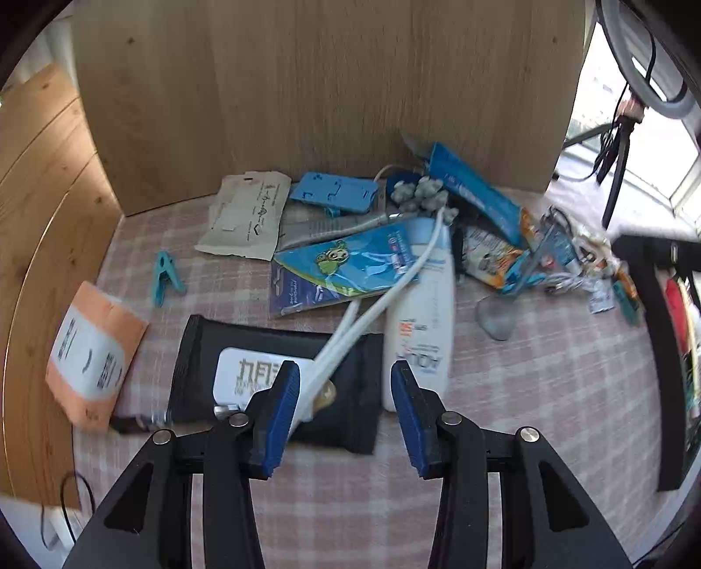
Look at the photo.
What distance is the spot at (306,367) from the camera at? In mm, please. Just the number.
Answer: 158
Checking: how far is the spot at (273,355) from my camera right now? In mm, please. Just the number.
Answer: 162
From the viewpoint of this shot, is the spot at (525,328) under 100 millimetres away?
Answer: no
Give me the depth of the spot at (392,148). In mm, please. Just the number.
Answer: 228
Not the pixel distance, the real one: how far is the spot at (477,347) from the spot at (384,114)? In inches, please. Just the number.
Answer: 8.3
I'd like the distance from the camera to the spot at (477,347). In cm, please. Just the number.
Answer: 17.8
